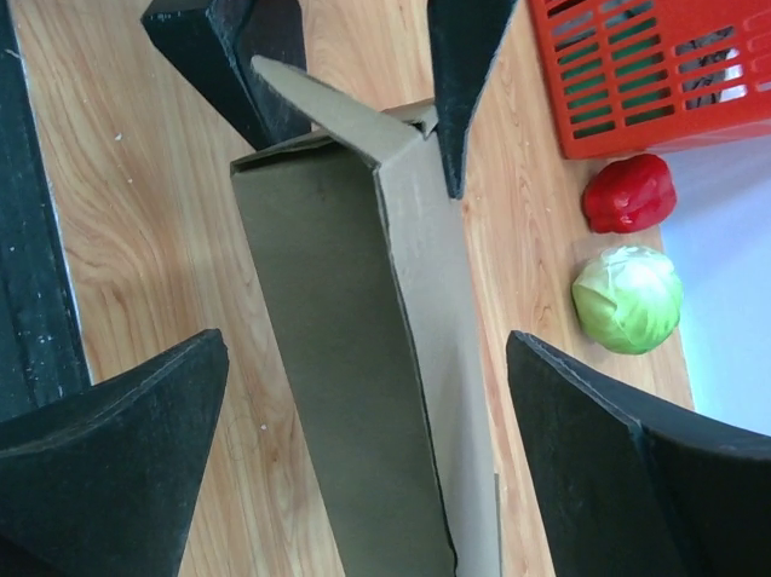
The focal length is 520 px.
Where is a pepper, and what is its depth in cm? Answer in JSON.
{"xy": [629, 198], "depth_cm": 50.8}
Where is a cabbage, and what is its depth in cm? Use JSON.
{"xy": [626, 289], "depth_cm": 44.5}
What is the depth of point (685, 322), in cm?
70.8
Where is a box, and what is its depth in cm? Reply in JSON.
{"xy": [347, 208], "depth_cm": 10.8}
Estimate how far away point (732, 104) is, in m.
0.397
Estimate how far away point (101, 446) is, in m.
0.081
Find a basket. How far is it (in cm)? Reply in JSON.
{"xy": [679, 71], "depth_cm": 42.3}
